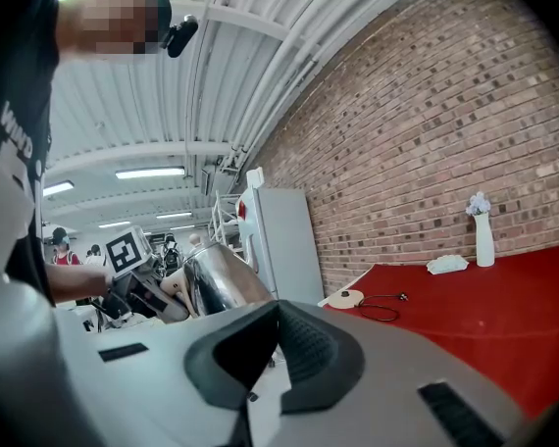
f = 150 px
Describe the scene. A gripper's dark jaws are in the foreground of a large indoor space with a white ribbed ceiling and a brick wall. On the right is a red surface with a vase of flowers and a few small items, and on the left a person in a dark shirt stands near a shiny metal container. More people and equipment are visible in the background.
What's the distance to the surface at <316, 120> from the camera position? 1.23m
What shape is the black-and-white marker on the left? The marker is square.
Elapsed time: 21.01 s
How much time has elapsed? The elapsed time is 21.01 s.
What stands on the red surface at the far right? It is a white vase holding pale flowers.
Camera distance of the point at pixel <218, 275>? 0.23m
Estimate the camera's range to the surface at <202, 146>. 2.13m
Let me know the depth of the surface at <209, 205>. 4.18m
